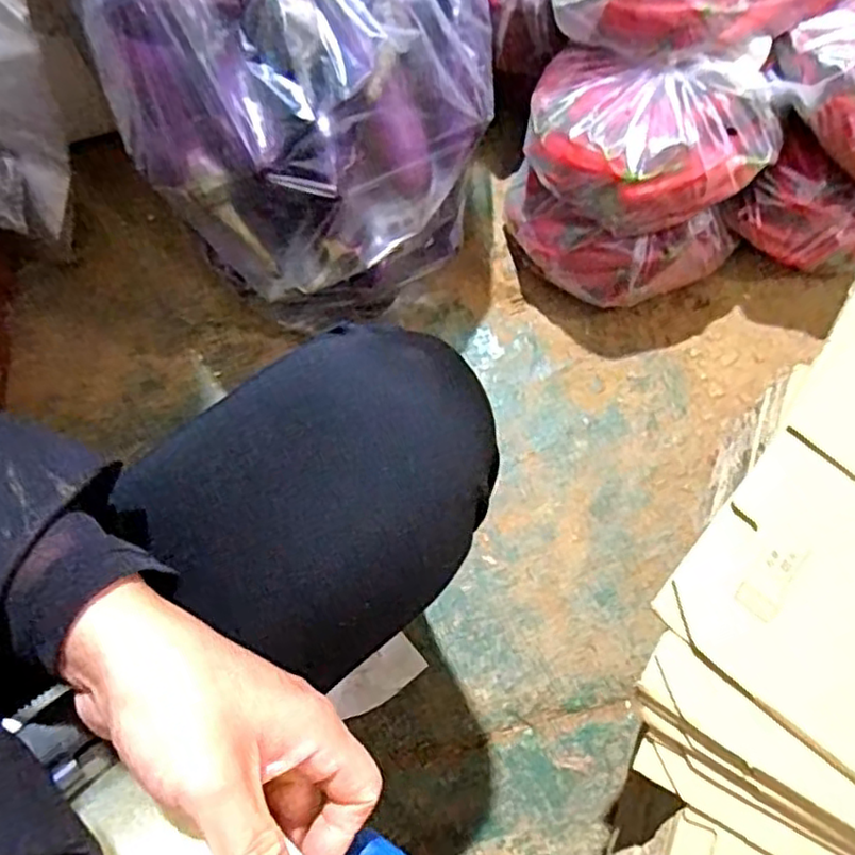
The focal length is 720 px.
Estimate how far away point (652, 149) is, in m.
0.60
